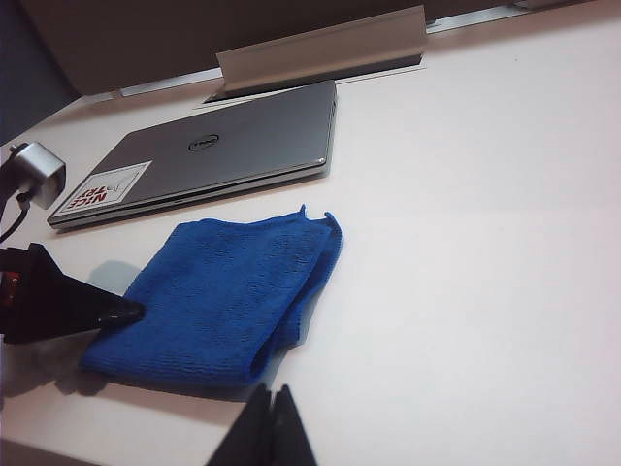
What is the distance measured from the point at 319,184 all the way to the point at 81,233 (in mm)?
267

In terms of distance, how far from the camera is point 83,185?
54.7 centimetres

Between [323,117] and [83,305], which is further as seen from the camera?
[323,117]

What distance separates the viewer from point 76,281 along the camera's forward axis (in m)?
0.29

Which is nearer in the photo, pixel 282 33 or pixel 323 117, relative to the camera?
pixel 323 117

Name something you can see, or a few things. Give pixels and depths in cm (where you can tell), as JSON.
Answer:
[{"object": "rag", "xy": [224, 290], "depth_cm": 30.5}, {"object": "laptop", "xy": [224, 146], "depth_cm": 52.2}, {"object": "raised cable cover", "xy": [319, 44]}]

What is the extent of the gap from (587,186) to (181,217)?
35.3cm

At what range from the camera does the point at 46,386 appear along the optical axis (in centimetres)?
30.1

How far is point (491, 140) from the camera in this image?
15.83 inches

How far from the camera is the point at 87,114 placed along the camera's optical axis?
0.99 metres

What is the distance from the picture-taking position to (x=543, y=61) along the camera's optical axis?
512 millimetres

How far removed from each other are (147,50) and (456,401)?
36.19 inches

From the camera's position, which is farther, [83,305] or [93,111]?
[93,111]

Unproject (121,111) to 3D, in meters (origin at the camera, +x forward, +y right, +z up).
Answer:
(0.922, -0.404, 0.250)

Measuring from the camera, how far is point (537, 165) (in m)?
0.35

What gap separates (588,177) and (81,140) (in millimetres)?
810

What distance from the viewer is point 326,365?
0.825 ft

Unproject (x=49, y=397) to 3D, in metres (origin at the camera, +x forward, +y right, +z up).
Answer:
(0.291, -0.176, -0.109)
